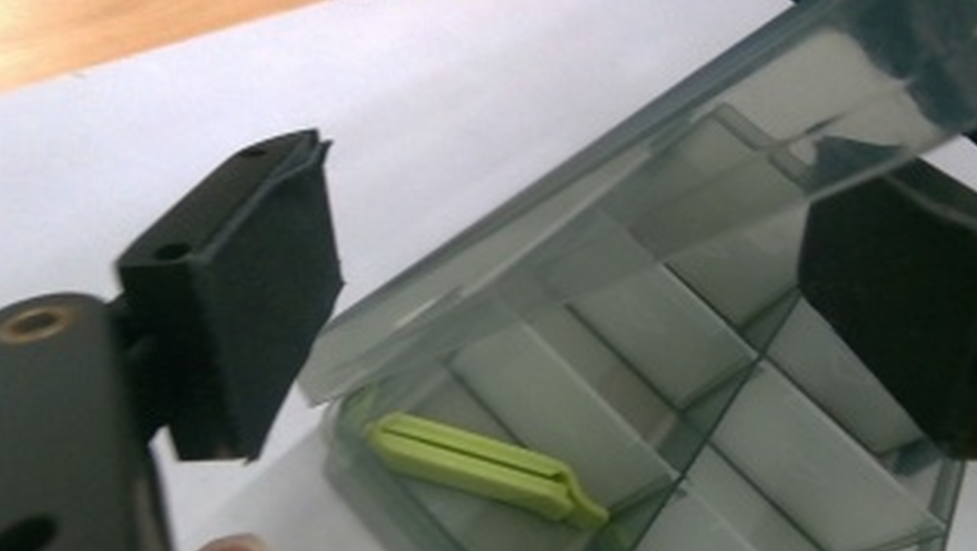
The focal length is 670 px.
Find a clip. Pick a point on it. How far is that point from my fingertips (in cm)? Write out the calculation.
Where the fingertips would meet: pixel (555, 206), depth ≈ 10.8 cm
Clip: pixel (428, 450), depth ≈ 16.9 cm
Ahead = object depth − fingertip depth = 16.9 − 10.8 = 6.1 cm
Right of the fingertips ≈ -2.9 cm
Down from the fingertips ≈ 5.9 cm
Total distance = √(ahead² + right² + down²) = √(6.1² + (-2.9)² + 5.9²) = 9.0 cm
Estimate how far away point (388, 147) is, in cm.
24.3
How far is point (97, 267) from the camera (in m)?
0.180
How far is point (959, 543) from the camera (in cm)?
23.0
